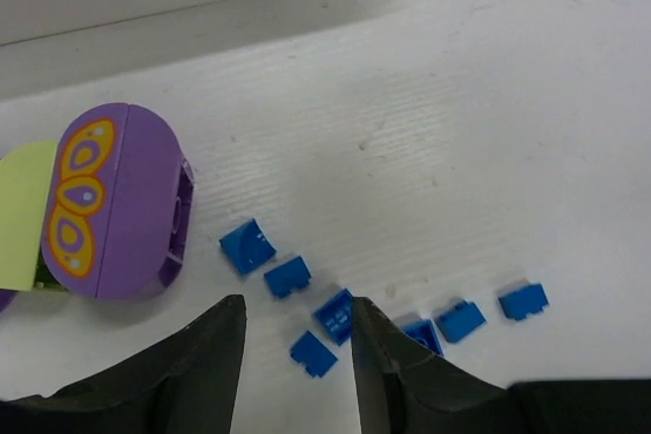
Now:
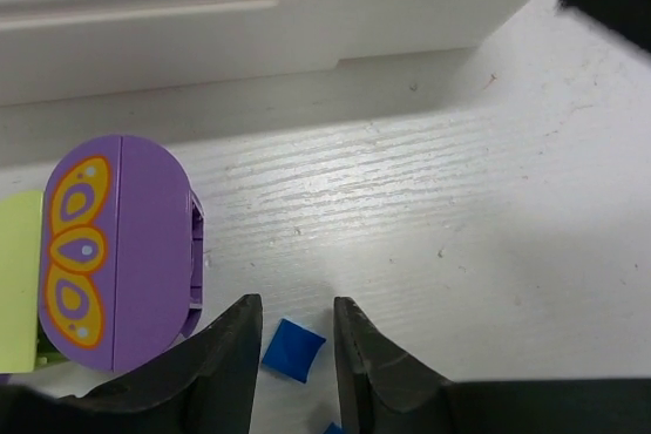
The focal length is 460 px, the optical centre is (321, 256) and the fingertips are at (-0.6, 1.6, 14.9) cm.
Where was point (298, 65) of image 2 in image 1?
out of view
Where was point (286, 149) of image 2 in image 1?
[216, 70]
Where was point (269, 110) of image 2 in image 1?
[198, 37]
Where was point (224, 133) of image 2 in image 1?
[164, 59]
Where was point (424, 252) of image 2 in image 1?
[347, 147]
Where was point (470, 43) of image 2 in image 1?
out of view
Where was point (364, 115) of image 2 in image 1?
[283, 34]
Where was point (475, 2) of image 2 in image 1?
out of view
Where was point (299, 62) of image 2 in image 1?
out of view
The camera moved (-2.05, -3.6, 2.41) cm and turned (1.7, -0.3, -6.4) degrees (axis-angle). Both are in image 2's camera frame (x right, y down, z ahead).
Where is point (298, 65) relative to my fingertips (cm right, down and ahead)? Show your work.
Match in image 1: out of view, so can't triangulate
Depth ≈ 15.8 cm
Right of the camera = (x - centre x) · depth / focal length = (298 - 321) · 15.8 / 460 = -0.8 cm
Down from the camera = (y - centre y) · depth / focal length = (65 - 256) · 15.8 / 460 = -6.6 cm
Offset = (right, down, depth) - fingertips = (-0.8, -6.6, 15.8) - (-0.6, 1.6, 14.9) = (-0.2, -8.2, 0.9) cm
Between the fingers? no
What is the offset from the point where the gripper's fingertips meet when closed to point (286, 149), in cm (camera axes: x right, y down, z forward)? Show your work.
Match in image 1: (216, 70)
Lens distortion: small
Corrected for the turn = (216, 70) rotated by (-1.7, 0.3, 6.4) degrees = (240, 76)
Shift in y = 76 - 149 = -73 px
Pixels from centre = 76 - 256 = -180 px
Depth = (focal length · move down - pixels from centre · move ahead) / shift = (460 · (-3.6) - (-180) · 2.41) / (-73) = (-1656 - (-433.8)) / (-73) = -1222.2 / (-73) = 16.7 cm
Right of the camera = (x - centre x) · depth / focal length = (286 - 321) · 16.7 / 460 = -1.3 cm
Down from the camera = (y - centre y) · depth / focal length = (149 - 256) · 16.7 / 460 = -3.9 cm
Offset = (right, down, depth) - fingertips = (-1.3, -3.9, 16.7) - (-0.6, 1.6, 14.9) = (-0.7, -5.5, 1.8) cm
Between the fingers? no
